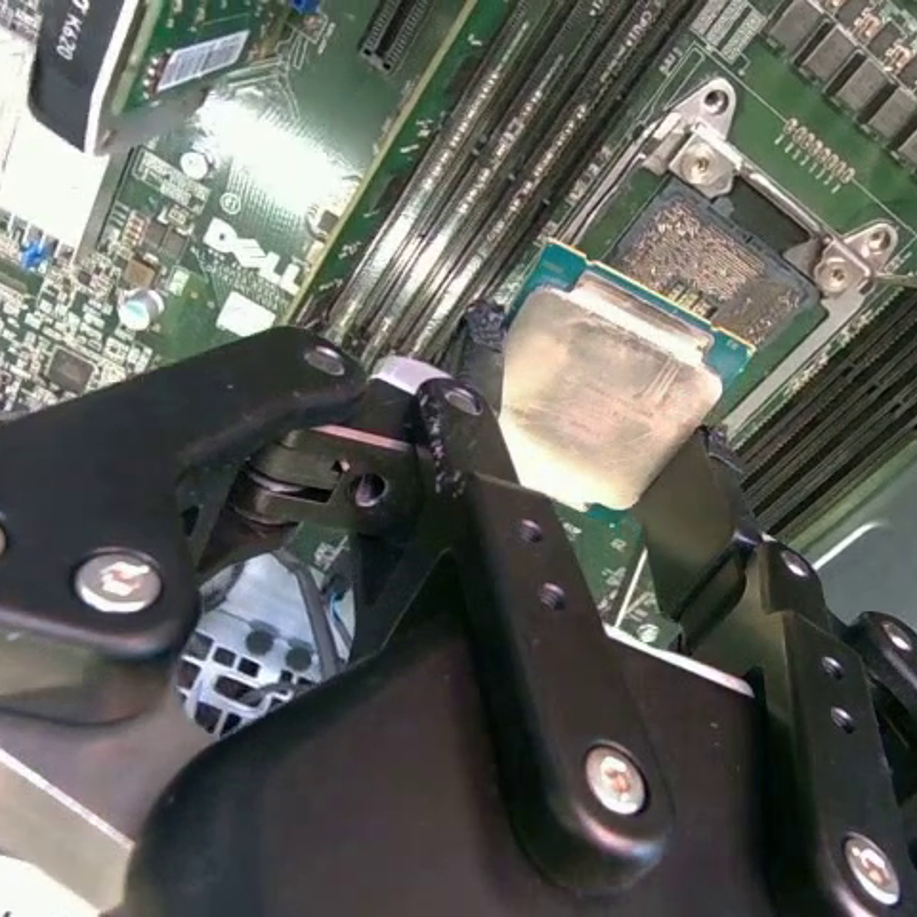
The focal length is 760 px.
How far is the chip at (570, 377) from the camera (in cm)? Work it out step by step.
Actual size ~ 4.1 cm
Edge pixels: (502, 340), (685, 439)
Apparent size = sqrt((685 - 502)**2 + (439 - 340)**2) = 208 px
Distance = focal length * actual size / apparent size = 760 * 4.1 / 208 = 15.0 cm
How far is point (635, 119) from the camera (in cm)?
17.5
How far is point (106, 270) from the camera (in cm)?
19.9
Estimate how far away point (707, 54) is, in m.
0.168
